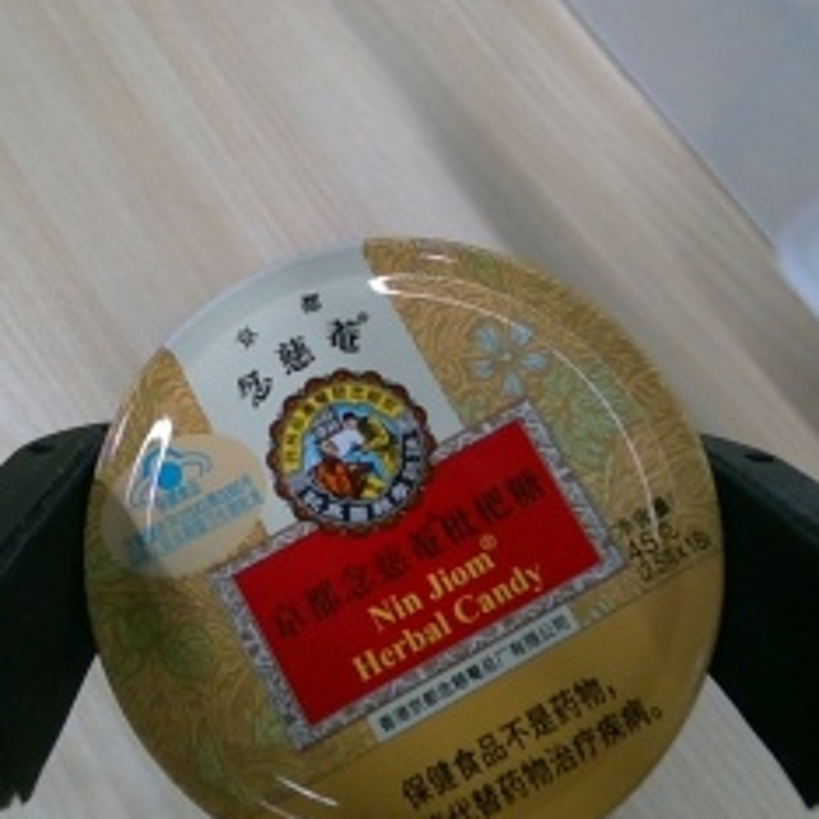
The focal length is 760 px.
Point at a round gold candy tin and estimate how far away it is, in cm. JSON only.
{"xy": [407, 558], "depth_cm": 7.1}
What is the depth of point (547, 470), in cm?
7.2
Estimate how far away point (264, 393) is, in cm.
7.4
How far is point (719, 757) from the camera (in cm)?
14.0
